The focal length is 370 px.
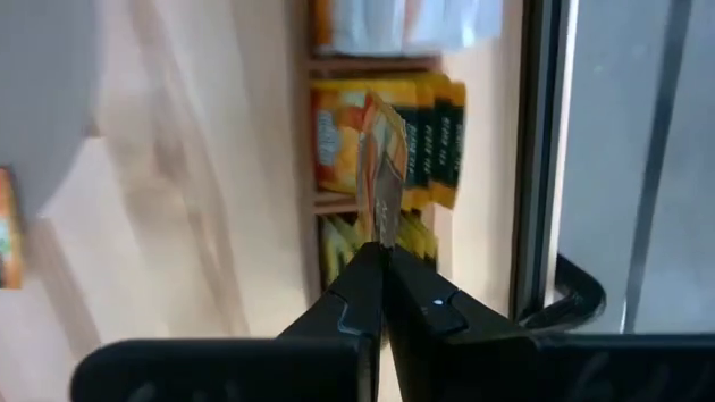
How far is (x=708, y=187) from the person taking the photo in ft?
4.92

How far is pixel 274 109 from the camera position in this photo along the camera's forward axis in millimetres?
231

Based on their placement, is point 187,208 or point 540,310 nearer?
point 187,208

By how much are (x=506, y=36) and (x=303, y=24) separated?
0.14 metres

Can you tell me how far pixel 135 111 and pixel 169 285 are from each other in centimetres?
11.7

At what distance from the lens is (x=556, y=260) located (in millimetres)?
330

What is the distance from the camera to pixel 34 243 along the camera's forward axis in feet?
0.73

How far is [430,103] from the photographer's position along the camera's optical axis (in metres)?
0.18

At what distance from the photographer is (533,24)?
242 millimetres

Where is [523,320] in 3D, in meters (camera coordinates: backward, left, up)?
(-0.301, -0.136, -0.098)

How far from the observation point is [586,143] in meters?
1.33

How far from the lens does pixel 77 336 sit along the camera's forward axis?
0.25 m

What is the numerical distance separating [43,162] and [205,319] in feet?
0.47

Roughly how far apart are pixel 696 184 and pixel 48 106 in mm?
1999

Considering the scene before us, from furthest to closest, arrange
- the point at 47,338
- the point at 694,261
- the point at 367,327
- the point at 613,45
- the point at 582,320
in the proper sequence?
the point at 694,261, the point at 613,45, the point at 582,320, the point at 47,338, the point at 367,327

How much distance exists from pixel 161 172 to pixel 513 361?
23.7 cm

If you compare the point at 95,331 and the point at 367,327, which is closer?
the point at 367,327

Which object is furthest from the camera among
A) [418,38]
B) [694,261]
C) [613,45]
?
[694,261]

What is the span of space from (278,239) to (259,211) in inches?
0.95

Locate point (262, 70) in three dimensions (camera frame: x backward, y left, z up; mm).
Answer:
(-223, 58, 79)

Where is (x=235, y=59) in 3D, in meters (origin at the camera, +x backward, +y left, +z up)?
(-0.218, 0.073, 0.084)

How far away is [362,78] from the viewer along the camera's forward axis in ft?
0.64

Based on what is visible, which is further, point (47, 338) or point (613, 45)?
point (613, 45)
